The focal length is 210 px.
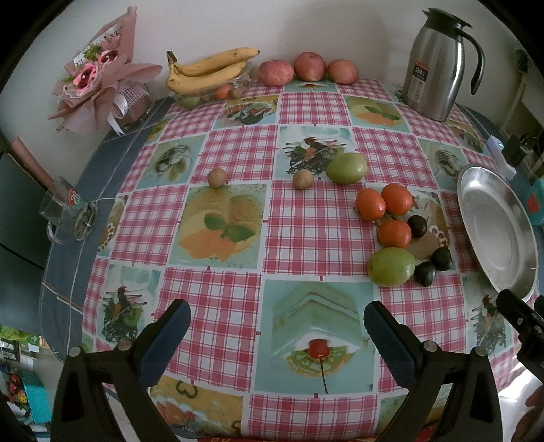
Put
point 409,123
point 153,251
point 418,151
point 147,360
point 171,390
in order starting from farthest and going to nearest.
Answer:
point 409,123 → point 418,151 → point 153,251 → point 171,390 → point 147,360

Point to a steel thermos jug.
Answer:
[437,65]

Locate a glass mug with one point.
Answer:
(66, 214)

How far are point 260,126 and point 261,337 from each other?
12.11 inches

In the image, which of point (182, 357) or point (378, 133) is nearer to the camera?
point (182, 357)

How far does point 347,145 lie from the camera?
27.2cm

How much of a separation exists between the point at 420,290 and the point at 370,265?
0.075 m

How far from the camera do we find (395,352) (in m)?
0.067

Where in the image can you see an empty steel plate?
[496,231]

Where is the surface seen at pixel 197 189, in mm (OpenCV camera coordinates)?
(-107, -68, 268)

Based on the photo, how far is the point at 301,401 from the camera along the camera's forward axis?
14.9cm

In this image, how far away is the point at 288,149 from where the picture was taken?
11.02 inches

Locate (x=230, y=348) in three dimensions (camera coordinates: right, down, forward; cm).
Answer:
(-4.3, 10.5, 17.9)

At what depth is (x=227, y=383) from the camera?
16.3cm

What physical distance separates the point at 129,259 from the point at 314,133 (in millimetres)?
330

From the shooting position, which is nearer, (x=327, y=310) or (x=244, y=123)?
(x=327, y=310)

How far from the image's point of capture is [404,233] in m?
0.184

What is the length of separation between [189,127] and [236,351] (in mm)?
383

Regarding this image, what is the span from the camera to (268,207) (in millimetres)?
243

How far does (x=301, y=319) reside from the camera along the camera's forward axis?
0.186 meters

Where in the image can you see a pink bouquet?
(99, 88)
